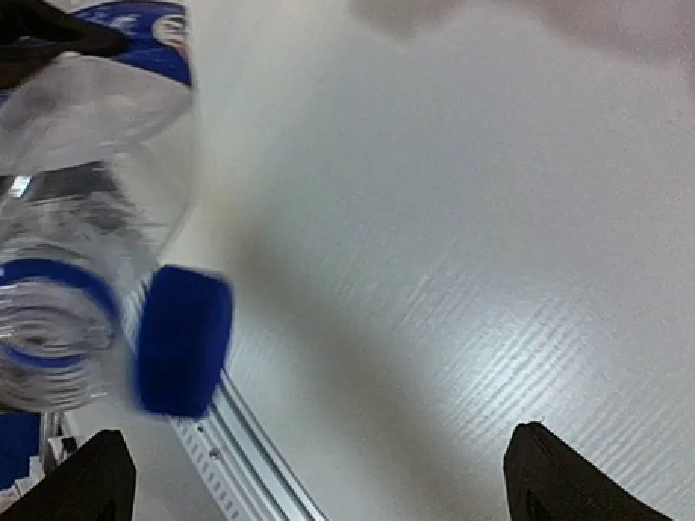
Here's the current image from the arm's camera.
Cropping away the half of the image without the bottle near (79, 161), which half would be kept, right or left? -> Left.
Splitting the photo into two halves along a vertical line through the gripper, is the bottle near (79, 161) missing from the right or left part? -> Right.
